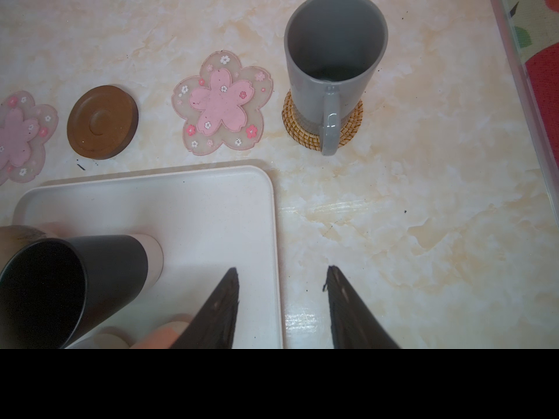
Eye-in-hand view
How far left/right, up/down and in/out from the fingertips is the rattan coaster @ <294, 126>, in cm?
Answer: 2.1 cm to the right; 1.4 cm up; 19.9 cm forward
